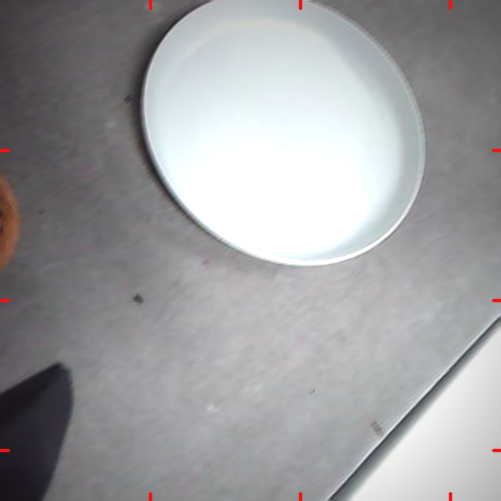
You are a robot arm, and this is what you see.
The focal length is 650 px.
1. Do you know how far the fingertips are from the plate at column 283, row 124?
319 mm.
